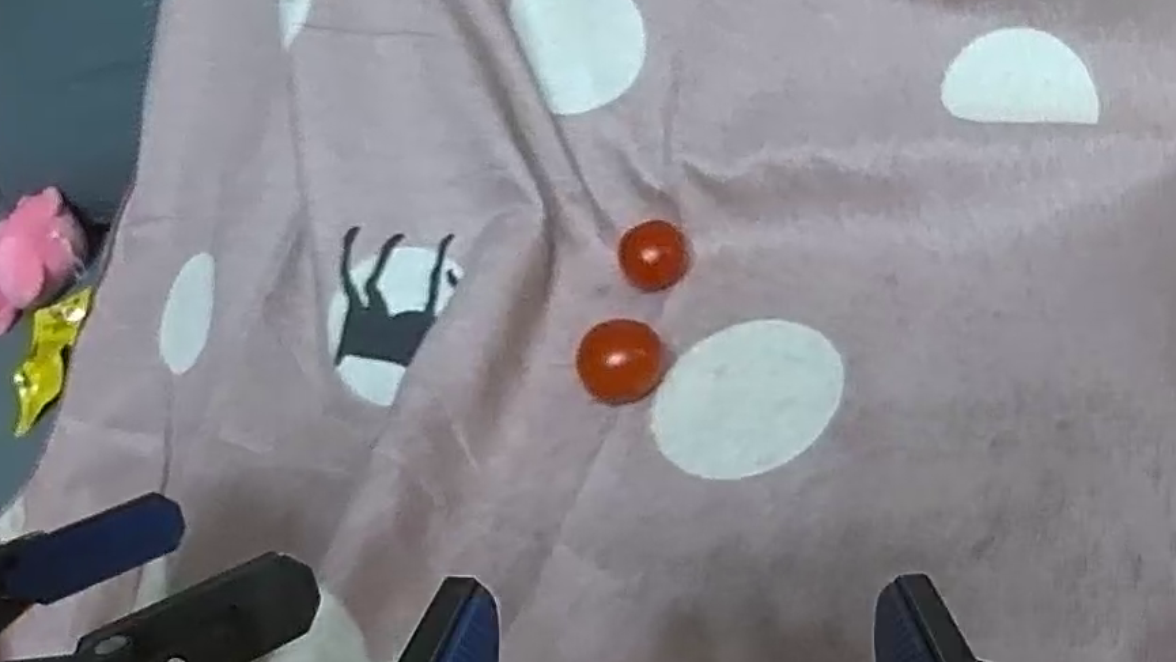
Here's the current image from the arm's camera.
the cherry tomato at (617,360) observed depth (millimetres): 296
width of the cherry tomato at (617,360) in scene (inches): 1.3
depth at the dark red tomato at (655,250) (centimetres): 33.6
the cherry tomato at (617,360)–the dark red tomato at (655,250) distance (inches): 2.4
